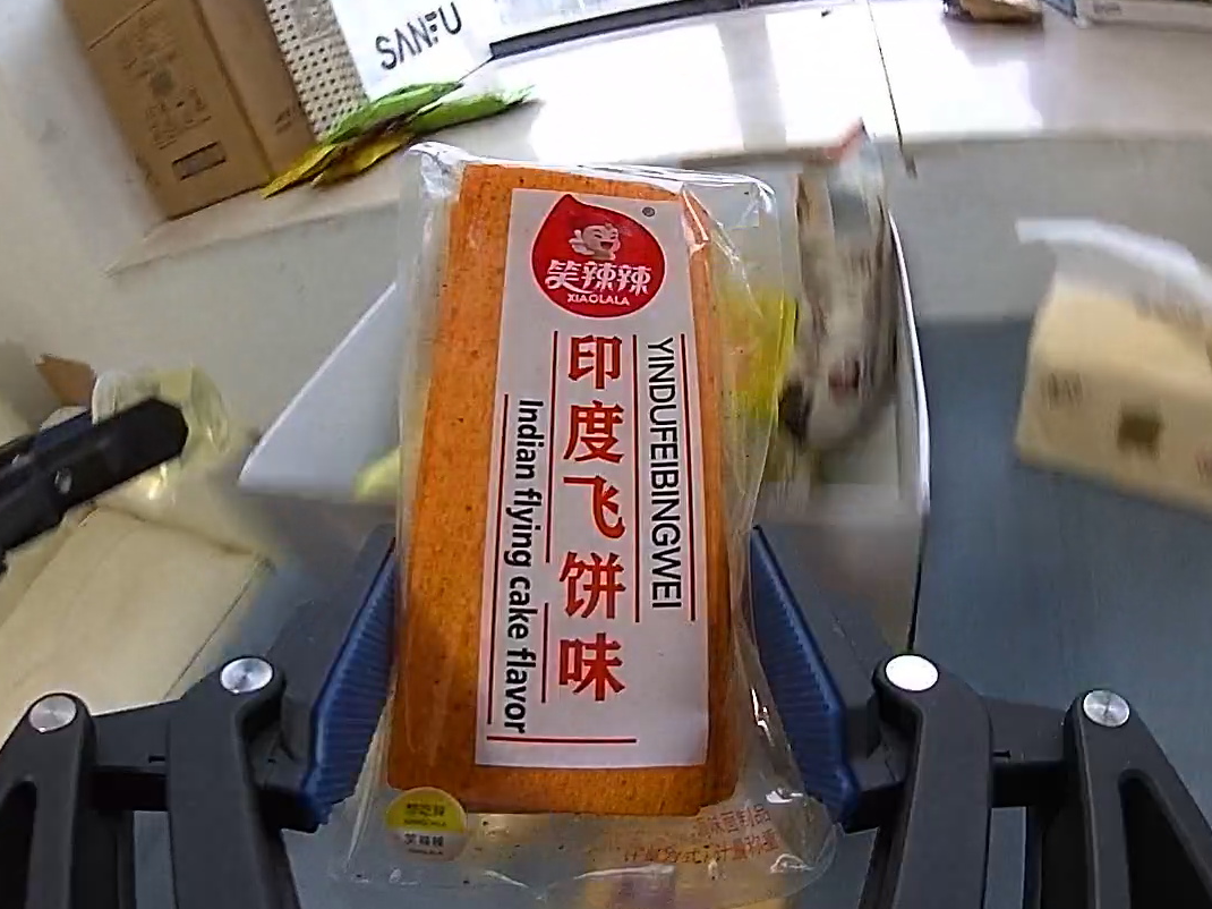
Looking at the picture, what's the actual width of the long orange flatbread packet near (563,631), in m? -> About 0.052 m
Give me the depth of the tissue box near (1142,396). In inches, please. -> About 9.4 in
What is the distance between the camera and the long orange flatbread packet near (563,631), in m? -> About 0.103 m
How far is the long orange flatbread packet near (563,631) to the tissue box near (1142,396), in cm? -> About 29.4 cm
